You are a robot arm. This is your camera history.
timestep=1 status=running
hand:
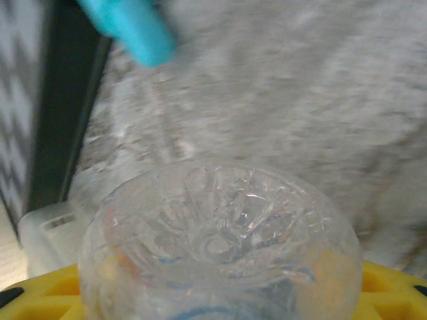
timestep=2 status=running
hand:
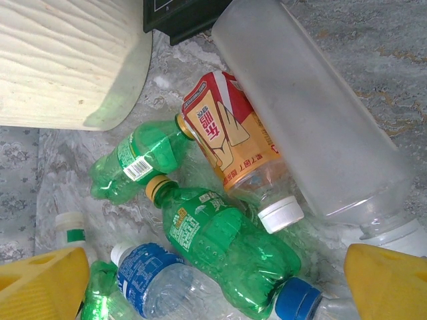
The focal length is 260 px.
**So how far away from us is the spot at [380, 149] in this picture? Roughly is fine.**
~136 millimeters

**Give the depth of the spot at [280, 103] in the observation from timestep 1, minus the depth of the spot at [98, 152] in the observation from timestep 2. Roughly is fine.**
-314 millimeters

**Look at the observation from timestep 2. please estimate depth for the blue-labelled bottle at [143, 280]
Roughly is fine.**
~243 millimeters

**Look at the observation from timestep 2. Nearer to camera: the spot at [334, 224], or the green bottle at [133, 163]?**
The spot at [334, 224]

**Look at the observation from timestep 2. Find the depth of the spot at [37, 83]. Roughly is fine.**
~263 millimeters

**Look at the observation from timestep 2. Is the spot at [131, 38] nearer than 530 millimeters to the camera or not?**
Yes

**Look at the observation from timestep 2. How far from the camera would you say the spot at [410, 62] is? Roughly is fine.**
~171 millimeters

